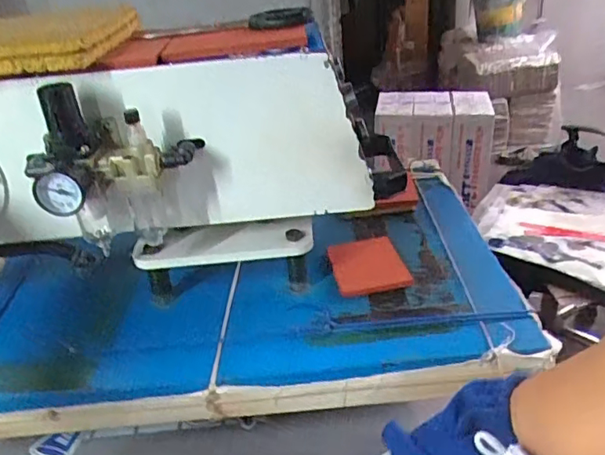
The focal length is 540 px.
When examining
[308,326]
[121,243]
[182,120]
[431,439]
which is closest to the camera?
[431,439]

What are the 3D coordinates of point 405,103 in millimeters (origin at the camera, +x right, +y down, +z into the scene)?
(463, -558, 2429)

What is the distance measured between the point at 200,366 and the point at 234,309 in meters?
0.07

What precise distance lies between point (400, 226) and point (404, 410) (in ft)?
0.77

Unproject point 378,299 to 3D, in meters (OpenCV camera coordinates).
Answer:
(0.080, 0.075, 0.569)

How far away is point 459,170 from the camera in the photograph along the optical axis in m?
2.28

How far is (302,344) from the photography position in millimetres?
525

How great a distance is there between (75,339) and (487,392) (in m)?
0.41

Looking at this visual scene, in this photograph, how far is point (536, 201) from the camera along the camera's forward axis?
1.73 meters

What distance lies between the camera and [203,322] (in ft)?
1.80

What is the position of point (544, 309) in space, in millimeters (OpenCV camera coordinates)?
(792, 268, 1770)

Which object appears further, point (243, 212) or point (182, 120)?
point (243, 212)

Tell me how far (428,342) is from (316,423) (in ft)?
0.49

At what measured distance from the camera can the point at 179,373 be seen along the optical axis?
0.51 metres

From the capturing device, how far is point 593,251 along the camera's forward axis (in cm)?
149.1

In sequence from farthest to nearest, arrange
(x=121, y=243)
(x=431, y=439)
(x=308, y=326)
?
(x=121, y=243), (x=308, y=326), (x=431, y=439)

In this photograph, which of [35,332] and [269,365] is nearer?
[269,365]

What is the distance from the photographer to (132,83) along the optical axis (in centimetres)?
47.0

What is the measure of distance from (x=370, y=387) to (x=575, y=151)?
61.72 inches

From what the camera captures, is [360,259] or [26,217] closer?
[26,217]

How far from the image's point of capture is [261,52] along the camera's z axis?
478 mm

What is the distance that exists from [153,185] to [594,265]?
1.33m

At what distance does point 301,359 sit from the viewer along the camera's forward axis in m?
0.51
